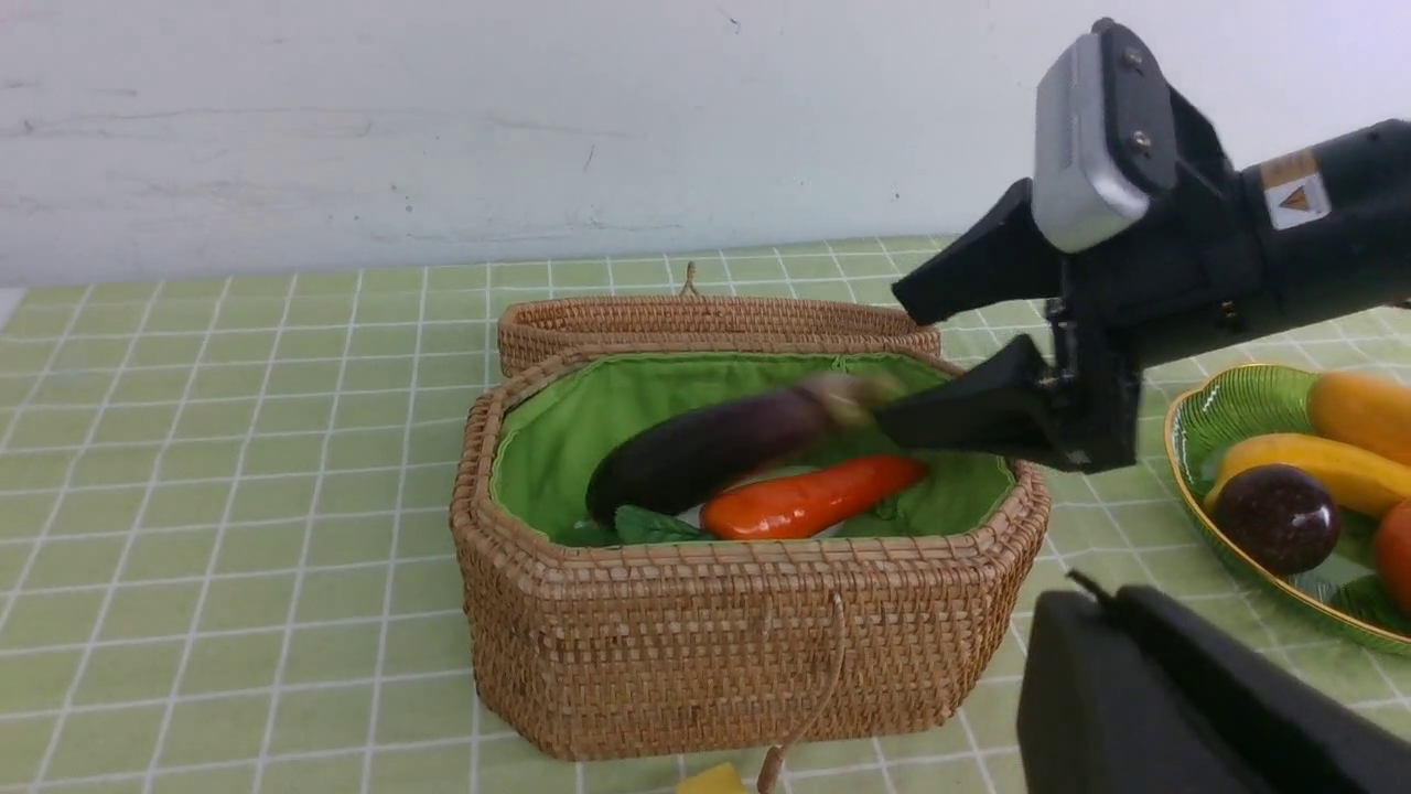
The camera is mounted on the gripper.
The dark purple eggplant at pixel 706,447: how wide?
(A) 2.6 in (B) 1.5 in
B
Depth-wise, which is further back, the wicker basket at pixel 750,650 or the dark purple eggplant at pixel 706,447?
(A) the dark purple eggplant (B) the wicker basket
A
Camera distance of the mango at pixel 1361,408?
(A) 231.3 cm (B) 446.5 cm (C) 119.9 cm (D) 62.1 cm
D
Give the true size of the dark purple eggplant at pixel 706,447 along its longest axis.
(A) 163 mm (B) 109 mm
A
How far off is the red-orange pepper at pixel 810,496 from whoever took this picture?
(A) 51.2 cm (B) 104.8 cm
A
